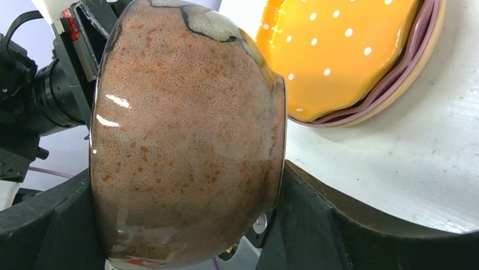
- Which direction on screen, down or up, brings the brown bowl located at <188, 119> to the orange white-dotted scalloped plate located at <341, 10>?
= up
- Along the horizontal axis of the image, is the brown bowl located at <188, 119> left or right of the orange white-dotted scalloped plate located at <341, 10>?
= left
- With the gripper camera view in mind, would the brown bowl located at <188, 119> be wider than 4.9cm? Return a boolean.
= true
